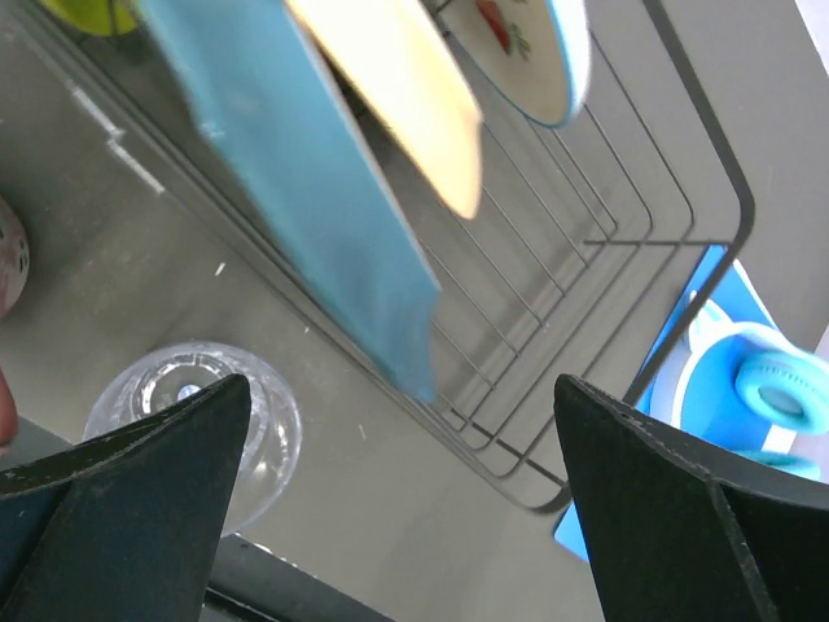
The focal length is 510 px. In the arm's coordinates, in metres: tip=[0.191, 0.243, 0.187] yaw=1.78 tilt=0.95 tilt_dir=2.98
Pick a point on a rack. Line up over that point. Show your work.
Rack: pixel (562, 279)
Spot straight below the gripper: (401, 384)
Offset right in the image ≈ 0.225 m
Offset up in the image ≈ 0.046 m
Image right, in the arm's axes = (cos(yaw), sin(yaw)) = (cos(1.78), sin(1.78)) = (-0.208, 0.978)
Image up, in the arm's axes = (-sin(yaw), cos(yaw)) = (-0.978, -0.208)
Move = offset right · image right + offset up · image up = 0.225 · (-0.208, 0.978) + 0.046 · (-0.978, -0.208) = (-0.092, 0.210) m
New position = tip + move = (0.191, 0.243) + (-0.092, 0.210) = (0.099, 0.453) m
Distance to move = √((-0.092)² + 0.210²) = 0.229 m
Already lined up (within 0.02 m)? 0.229 ≥ 0.02, so no
